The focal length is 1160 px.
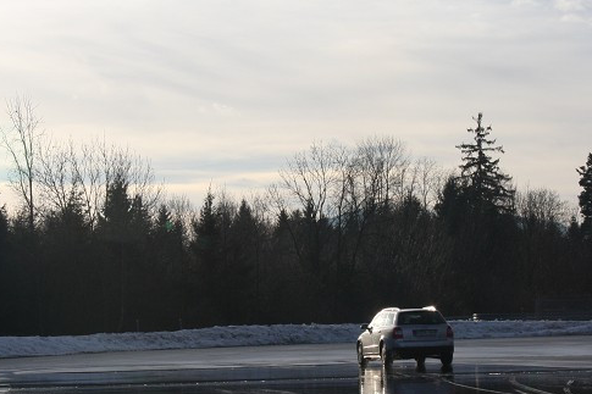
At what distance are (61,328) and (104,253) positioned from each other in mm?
6364

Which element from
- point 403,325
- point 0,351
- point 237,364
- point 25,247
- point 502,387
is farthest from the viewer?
point 25,247

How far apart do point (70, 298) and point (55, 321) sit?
205 cm

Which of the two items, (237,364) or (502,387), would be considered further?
(237,364)

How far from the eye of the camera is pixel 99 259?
251ft

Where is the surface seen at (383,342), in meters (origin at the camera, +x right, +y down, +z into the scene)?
(2.45, 4.05, 32.20)

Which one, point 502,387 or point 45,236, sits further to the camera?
point 45,236

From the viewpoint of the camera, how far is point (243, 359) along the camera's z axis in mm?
41883

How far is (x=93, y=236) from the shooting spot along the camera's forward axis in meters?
79.3

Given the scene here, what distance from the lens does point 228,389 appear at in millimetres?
25102

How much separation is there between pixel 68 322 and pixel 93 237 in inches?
299

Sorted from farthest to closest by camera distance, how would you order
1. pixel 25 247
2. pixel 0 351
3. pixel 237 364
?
pixel 25 247 > pixel 0 351 > pixel 237 364

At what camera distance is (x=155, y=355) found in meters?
48.2

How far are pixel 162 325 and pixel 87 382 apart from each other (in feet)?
157

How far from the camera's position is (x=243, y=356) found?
44279 mm

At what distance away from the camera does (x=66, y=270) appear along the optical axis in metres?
74.5

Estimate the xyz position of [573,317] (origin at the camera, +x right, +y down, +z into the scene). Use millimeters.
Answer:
(18080, 7891, 75572)

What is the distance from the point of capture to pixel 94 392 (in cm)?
2533

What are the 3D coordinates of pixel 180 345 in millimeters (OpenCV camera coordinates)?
(-5844, 7503, 58062)

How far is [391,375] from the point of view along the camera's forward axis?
30.2 meters

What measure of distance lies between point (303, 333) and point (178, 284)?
19823 mm

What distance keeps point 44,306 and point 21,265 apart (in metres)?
3.32

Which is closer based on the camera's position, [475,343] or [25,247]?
[475,343]
